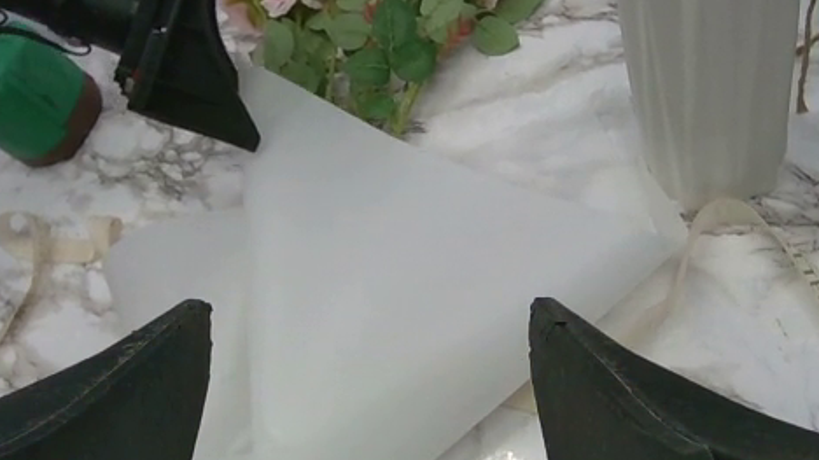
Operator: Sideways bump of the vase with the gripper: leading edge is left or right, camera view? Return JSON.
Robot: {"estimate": "right"}
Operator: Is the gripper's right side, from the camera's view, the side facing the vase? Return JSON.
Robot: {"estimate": "yes"}
